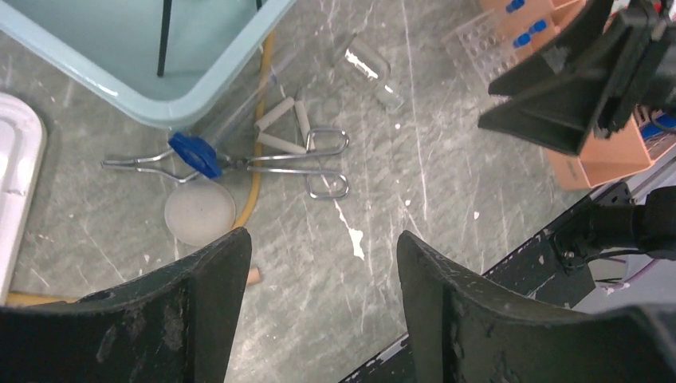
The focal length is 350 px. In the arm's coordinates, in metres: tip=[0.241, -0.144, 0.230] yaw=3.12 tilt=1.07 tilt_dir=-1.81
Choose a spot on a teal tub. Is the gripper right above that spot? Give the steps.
Teal tub: at (95, 36)
Spot straight below the gripper: (254, 239)
Error right in the picture ≈ -0.155 m
Error up in the picture ≈ 0.184 m
Picture right, in the arm's axes = (cos(yaw), sin(yaw)) = (cos(3.12), sin(3.12)) = (-1.000, 0.022)
Picture up, in the arm's axes = (-sin(yaw), cos(yaw)) = (-0.022, -1.000)
Move = error right · picture right + error up · picture up = -0.155 · (-1.000, 0.022) + 0.184 · (-0.022, -1.000) = (0.151, -0.187) m
New position = tip + move = (0.241, -0.144) + (0.151, -0.187) = (0.392, -0.331) m
Length of the move = √(0.151² + (-0.187)²) = 0.240 m
Lined up (within 0.02 m)? 0.240 ≥ 0.02, so no
